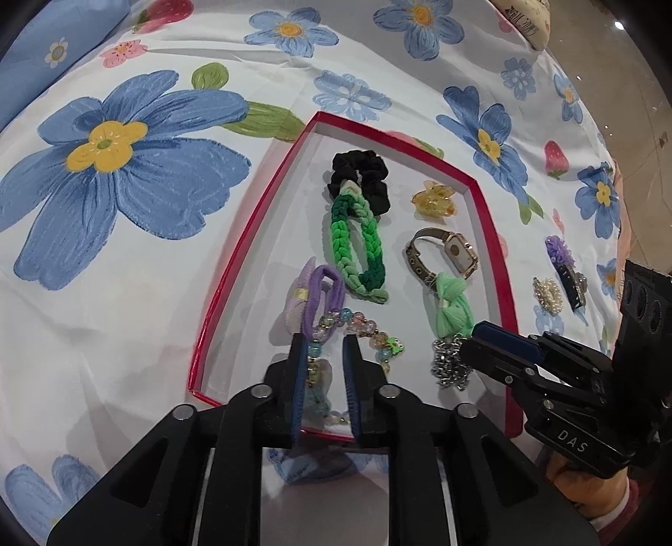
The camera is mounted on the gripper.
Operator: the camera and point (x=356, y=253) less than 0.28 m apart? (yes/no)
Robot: yes
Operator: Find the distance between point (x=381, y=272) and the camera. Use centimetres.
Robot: The camera is 17.7 cm from point (x=381, y=272).
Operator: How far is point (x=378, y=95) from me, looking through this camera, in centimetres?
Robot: Looks like 31.0 cm.
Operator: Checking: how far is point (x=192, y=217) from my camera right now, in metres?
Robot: The camera is 0.154 m from point (x=192, y=217).
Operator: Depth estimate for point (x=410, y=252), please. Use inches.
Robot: Roughly 7.9 in.
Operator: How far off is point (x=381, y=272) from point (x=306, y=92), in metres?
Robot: It's about 0.269 m.
